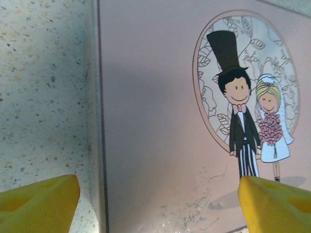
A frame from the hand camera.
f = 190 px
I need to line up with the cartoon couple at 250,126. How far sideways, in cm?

right 6.8 centimetres

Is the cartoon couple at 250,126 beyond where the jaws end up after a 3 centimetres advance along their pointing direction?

yes

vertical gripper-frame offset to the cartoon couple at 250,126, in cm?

up 0.3 centimetres

